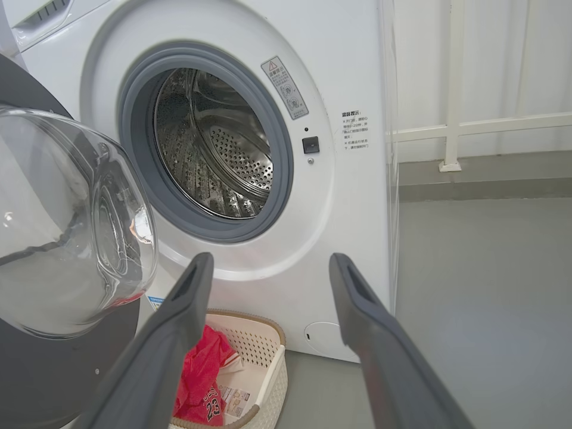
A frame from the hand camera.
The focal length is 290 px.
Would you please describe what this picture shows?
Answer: A gripper's two dark fingers reach toward a white front-loading washing machine with its round door open, with a light-coloured basket holding red clothing below it and a white railing off to the right.
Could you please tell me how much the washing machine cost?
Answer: I'm sorry, but the photo doesn't show what the washing machine cost, so I can't tell.
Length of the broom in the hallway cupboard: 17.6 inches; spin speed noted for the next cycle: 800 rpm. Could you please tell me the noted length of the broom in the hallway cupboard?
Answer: The broom in the hallway cupboard is noted as 17.6 inches long.
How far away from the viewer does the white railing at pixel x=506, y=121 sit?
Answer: 0.954 m
